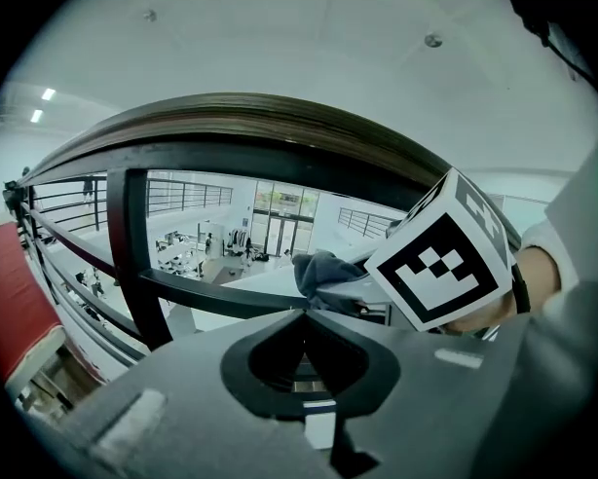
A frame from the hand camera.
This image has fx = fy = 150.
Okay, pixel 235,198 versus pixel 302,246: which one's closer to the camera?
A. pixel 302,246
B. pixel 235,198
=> B
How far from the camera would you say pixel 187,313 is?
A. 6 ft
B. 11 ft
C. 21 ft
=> B
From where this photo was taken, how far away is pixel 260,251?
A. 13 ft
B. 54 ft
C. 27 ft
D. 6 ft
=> C
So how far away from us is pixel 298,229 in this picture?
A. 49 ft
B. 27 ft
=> B
